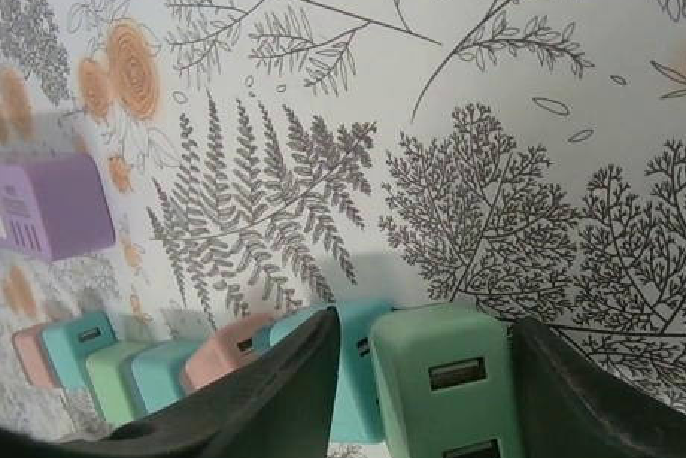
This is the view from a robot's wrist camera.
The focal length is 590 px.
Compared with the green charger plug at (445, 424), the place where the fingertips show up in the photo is higher.
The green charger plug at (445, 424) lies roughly 2.7 centimeters from the fingertips.
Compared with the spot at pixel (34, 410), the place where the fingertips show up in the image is higher.
